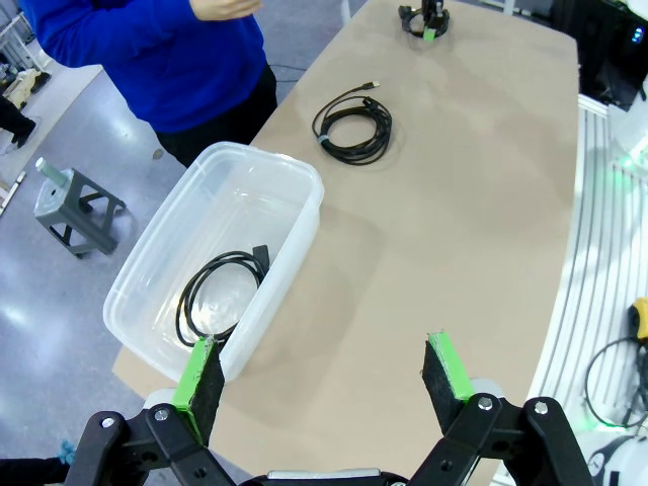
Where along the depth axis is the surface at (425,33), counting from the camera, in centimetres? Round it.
around 70 cm
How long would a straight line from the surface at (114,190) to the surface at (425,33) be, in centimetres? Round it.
around 193 cm
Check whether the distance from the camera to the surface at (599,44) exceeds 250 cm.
no
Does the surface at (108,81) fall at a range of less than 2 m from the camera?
no
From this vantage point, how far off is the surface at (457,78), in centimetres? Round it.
around 69 cm
